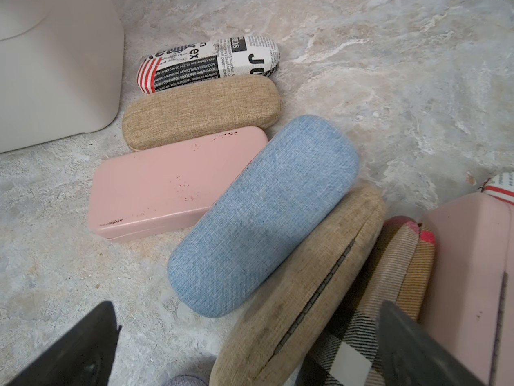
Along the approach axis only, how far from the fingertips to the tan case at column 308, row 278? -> 0.052m along the approach axis.
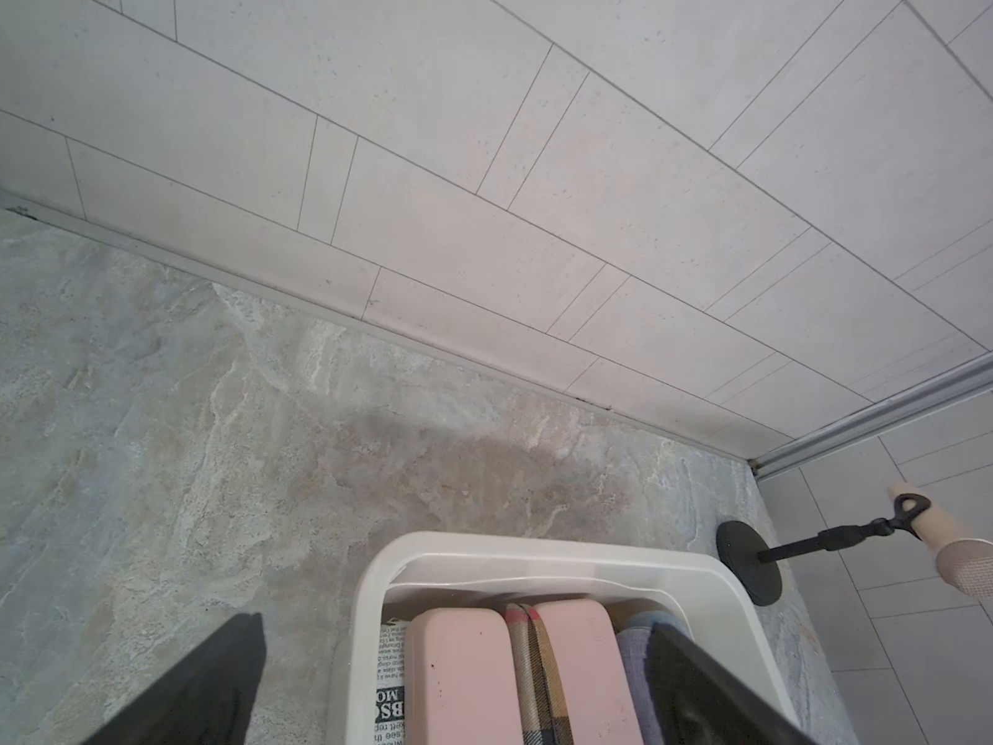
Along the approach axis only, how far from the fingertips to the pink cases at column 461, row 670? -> 0.088m along the approach axis.
